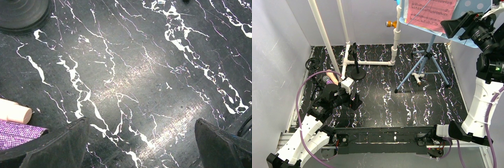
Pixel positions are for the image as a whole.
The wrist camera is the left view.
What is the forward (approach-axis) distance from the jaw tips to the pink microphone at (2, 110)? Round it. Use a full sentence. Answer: The approach-axis offset between the TCP and the pink microphone at (2, 110) is 0.06 m.
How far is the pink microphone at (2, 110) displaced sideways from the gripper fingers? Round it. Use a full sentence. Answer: Seen from the wrist camera, the pink microphone at (2, 110) is offset from the fingertips by 0.20 m to the left.
